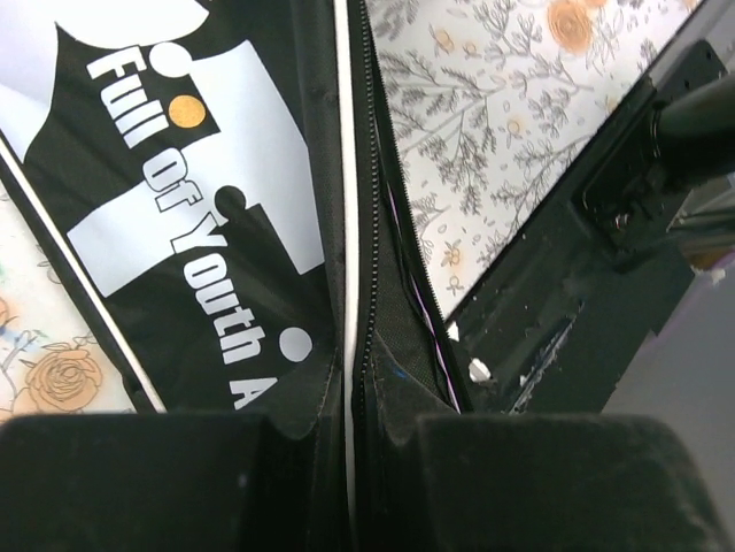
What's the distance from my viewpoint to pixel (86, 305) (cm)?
From the viewpoint of this photo, pixel (86, 305) is 18.5 cm away.
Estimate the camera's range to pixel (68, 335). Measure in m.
Pixel (68, 335) has a depth from the camera of 0.187 m.
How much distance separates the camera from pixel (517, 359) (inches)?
Pixel (517, 359) has a depth from the camera of 10.6 in.
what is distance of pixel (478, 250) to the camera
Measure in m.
Along the camera's viewing axis, pixel (478, 250) is 0.263 m out.
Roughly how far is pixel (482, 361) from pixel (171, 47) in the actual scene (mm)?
Going straight from pixel (482, 361) to pixel (171, 47) covers 223 mm.
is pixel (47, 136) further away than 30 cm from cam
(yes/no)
no
